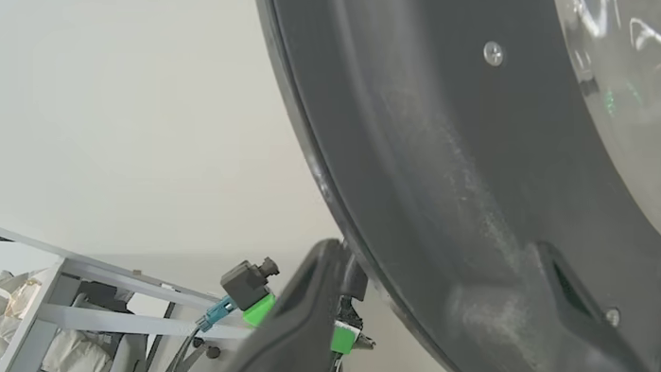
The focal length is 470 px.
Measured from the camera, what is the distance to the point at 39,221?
114.2cm

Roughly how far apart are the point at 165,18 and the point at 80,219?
0.511m

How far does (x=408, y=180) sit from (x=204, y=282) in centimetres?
121.4

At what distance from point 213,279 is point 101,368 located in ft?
3.094

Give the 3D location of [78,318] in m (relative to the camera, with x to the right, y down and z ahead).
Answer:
(-0.557, 0.299, 1.134)

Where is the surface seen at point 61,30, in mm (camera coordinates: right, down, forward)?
(-467, -272, 918)

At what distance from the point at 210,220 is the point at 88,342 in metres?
1.063

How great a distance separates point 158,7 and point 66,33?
168 mm

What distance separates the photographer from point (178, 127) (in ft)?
3.353

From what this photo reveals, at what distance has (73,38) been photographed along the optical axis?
925 mm

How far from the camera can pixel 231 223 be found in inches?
45.67

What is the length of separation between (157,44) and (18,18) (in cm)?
22.3

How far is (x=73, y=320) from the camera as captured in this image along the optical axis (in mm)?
1128

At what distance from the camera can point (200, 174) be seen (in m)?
1.083

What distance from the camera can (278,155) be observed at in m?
1.062

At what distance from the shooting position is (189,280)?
1260 mm

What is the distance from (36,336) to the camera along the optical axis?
40.40 inches

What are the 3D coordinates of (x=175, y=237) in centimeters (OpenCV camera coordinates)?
(-36.2, 12.3, 117.9)
